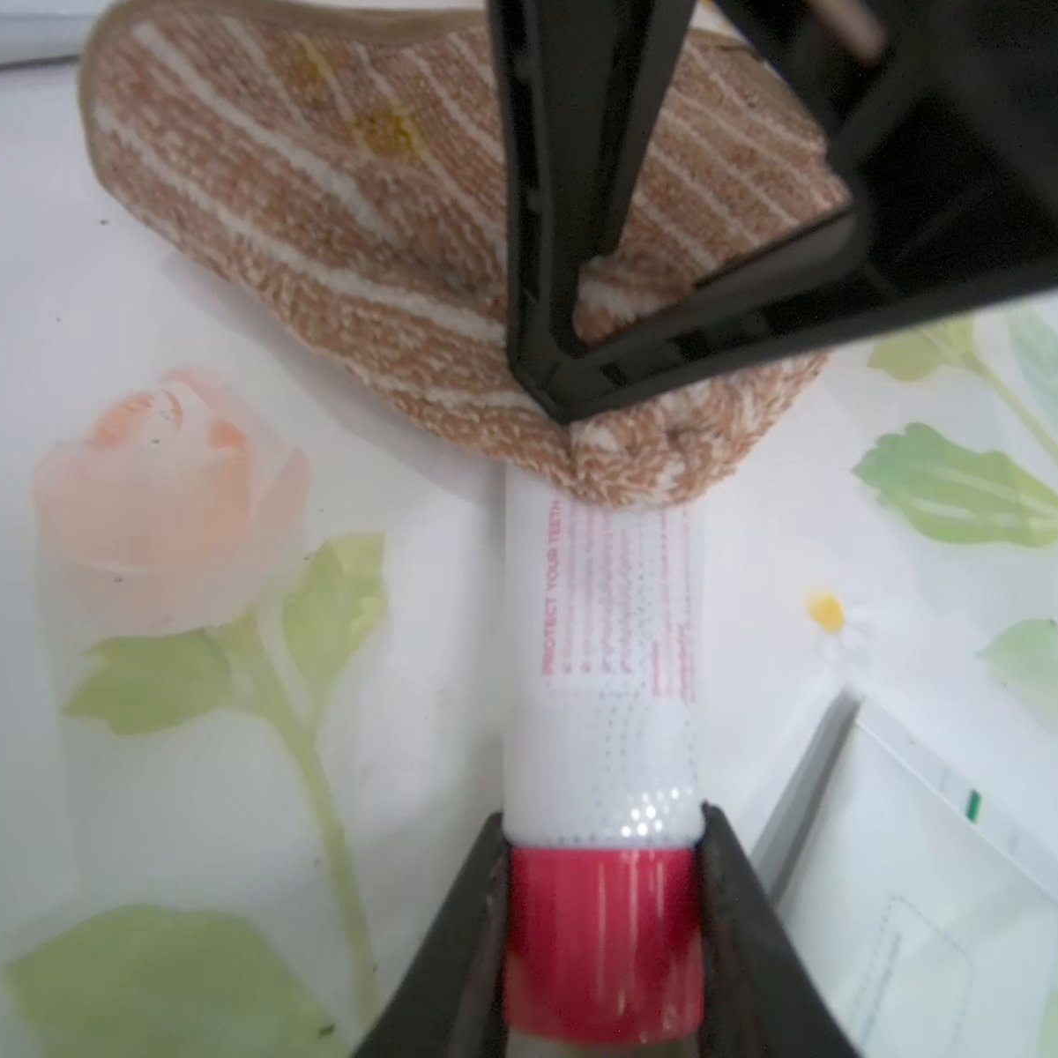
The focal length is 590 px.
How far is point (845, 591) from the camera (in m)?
0.123
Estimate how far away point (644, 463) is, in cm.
9.5
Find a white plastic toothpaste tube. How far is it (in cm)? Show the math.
Pixel: (600, 769)
Opposite edges: (505, 755), (694, 756)
Size in pixels = √((694 − 505)² + (756 − 755)²) = 189 px
Physical size ≈ 2.8 cm
Distance = focal length × physical size ÷ size in pixels = 590 × 2.8 ÷ 189 = 8.7 cm
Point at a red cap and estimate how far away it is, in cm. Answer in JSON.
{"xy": [606, 942], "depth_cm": 7.6}
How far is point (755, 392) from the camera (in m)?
0.096
